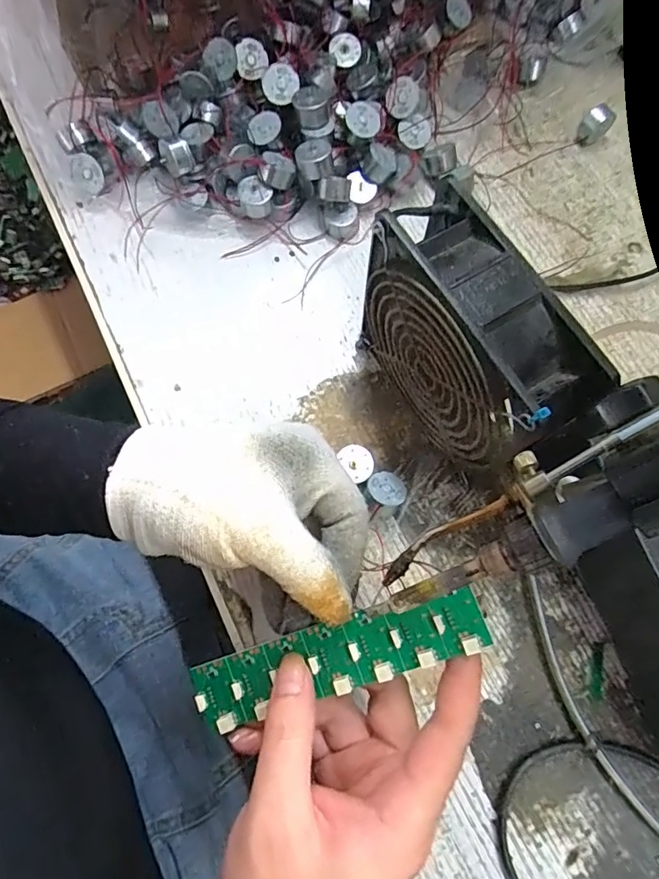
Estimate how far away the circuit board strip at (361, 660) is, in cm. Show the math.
Endpoints: (196, 704), (482, 611)
Real size ≈ 13.5 cm
Size in pixels = √((482 − 196)² + (704 − 611)²) = 301 px
Focal length ≈ 500 px
Depth = focal length × real size ÷ size in pixels = 500 × 13.5 ÷ 301 = 22.4 cm
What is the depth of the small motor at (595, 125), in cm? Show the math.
Endpoints: (610, 108), (576, 143)
Real size ≈ 3.7 cm
Size in pixels = √((610 − 576)² + (143 − 108)²) = 49 px
Depth = focal length × real size ÷ size in pixels = 500 × 3.7 ÷ 49 = 37.8 cm
